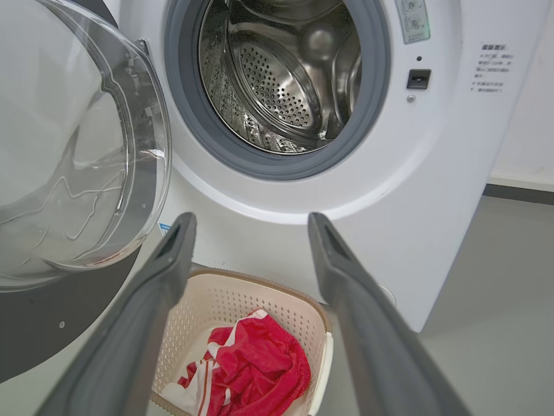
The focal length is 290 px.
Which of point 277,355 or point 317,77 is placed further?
point 317,77

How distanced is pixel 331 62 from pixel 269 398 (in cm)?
72.4

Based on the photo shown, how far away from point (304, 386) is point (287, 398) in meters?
0.04

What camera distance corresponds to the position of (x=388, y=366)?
0.06 meters

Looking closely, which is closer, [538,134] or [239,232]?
[239,232]

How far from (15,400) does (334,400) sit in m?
0.62

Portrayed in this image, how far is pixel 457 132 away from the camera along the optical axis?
35.0 cm

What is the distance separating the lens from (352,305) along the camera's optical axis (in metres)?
0.08

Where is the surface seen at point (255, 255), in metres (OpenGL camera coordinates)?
(-0.048, -0.100, -0.616)

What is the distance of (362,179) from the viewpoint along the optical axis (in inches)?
17.58

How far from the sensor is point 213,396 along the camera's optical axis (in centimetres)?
44.0

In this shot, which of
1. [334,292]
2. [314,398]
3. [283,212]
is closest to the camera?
[334,292]

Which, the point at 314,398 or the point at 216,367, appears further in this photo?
the point at 216,367

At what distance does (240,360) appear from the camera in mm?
457

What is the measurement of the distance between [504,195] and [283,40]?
2.663ft

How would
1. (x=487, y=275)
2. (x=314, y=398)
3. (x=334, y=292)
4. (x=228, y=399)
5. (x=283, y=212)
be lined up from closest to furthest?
(x=334, y=292) < (x=314, y=398) < (x=228, y=399) < (x=283, y=212) < (x=487, y=275)

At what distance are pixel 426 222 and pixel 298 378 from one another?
0.33 meters

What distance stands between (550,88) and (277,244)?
2.643 feet

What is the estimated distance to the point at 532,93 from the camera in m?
0.78

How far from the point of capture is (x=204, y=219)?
609mm

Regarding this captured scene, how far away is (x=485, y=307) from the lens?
651mm

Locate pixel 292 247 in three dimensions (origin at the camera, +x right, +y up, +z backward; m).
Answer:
(0.028, -0.074, -0.560)

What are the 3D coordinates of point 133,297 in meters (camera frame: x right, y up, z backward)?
(-0.038, -0.023, -0.071)
